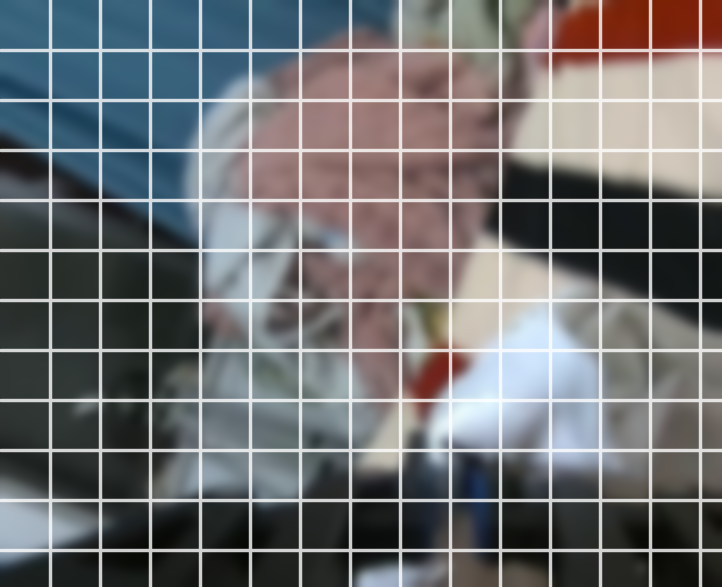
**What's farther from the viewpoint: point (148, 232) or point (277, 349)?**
point (148, 232)

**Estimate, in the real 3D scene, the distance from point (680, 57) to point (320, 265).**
approximately 0.90 m

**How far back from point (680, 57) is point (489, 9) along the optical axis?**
approximately 0.73 m

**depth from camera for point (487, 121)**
approximately 1.11 m

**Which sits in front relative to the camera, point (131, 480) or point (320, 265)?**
point (320, 265)

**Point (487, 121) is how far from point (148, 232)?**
approximately 1.15 m

